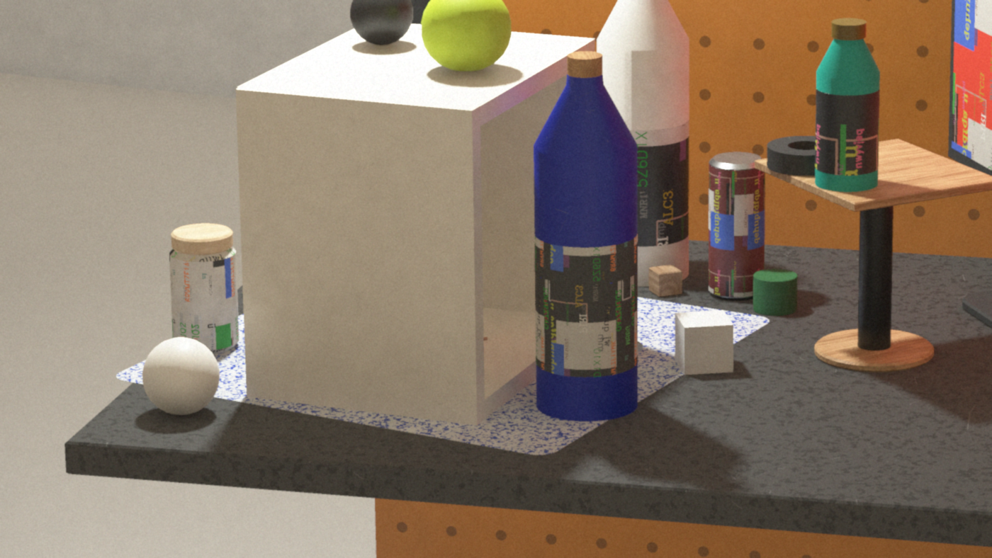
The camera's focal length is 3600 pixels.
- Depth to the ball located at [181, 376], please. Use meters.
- 3.07 m
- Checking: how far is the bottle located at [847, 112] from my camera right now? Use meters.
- 3.11 m
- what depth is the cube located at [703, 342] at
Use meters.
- 3.19 m
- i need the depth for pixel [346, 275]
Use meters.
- 3.08 m
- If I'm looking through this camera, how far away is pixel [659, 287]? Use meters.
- 3.42 m
